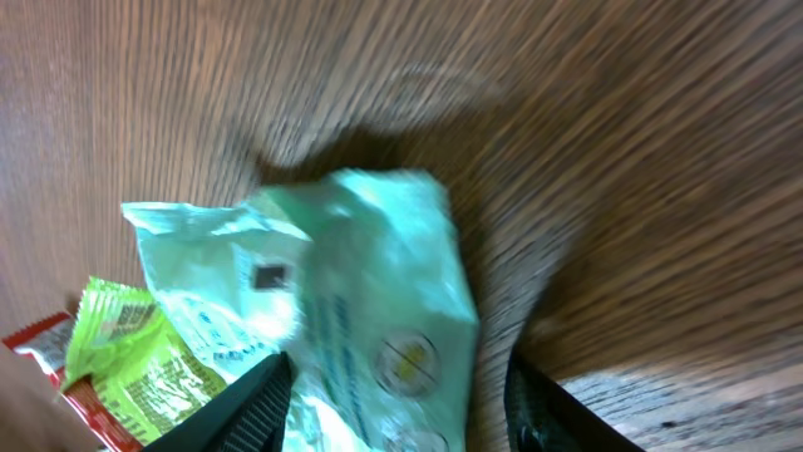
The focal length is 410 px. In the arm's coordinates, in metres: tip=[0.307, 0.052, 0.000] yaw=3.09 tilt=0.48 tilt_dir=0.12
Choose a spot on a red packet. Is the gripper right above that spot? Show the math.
Red packet: at (40, 343)
Spot straight below the gripper: (396, 374)
Gap right in the image: about -0.216 m
Gap up in the image: about -0.087 m (measured parallel to the ground, though from here the point appears above the landing spot)
Image right, in the arm's axes = (cos(yaw), sin(yaw)) = (cos(3.09), sin(3.09)) = (-0.999, 0.052)
Image up, in the arm's axes = (-sin(yaw), cos(yaw)) = (-0.052, -0.999)
Move = gap right * image right + gap up * image up = -0.216 * (-0.999, 0.052) + (-0.087) * (-0.052, -0.999) = (0.220, 0.076) m
New position = tip + move = (0.307, 0.052) + (0.220, 0.076) = (0.527, 0.128) m
Distance to move = sqrt(0.220^2 + 0.076^2) = 0.233 m
Lined up (within 0.02 m)? 0.233 >= 0.02, so no
